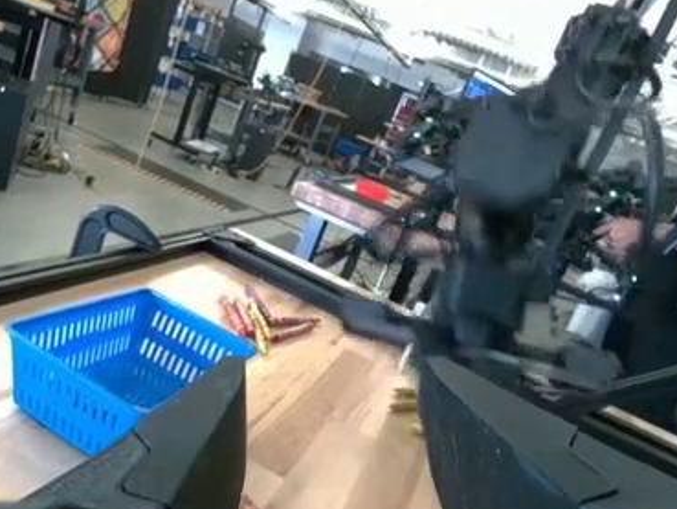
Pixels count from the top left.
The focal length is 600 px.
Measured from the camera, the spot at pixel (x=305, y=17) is 4.8 metres away.
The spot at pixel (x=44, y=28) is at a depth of 3.9 metres.
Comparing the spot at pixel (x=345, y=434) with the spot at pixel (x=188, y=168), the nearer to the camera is the spot at pixel (x=345, y=434).
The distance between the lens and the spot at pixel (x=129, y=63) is 5.2 metres.
